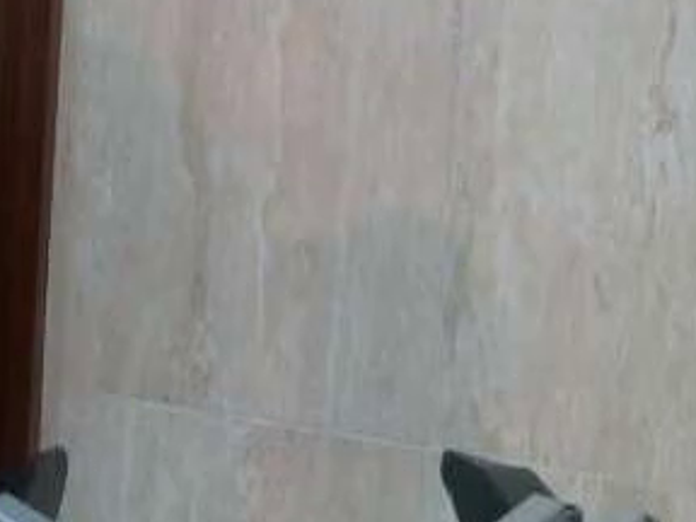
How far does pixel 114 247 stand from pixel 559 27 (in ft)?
0.924

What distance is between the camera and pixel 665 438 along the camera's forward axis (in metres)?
0.488

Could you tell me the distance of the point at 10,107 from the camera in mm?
448

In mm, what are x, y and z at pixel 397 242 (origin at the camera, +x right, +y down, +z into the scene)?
(27, -9, 477)

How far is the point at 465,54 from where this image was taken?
47.2 cm

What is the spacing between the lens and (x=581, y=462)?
1.601ft

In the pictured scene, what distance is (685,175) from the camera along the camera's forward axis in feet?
1.575

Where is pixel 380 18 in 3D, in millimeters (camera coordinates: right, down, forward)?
(18, -108, 469)

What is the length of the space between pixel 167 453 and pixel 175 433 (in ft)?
0.034

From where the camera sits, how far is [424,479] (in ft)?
1.598

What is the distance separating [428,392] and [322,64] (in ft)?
0.525

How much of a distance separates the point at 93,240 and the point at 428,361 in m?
0.213

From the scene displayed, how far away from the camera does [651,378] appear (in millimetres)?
486

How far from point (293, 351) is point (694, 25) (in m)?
0.268

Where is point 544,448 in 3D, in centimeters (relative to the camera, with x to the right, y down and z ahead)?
(11.2, 8.2, 48.7)

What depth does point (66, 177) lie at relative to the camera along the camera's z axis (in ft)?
1.539

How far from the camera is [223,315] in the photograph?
1.565 feet

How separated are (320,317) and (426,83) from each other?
0.122 m
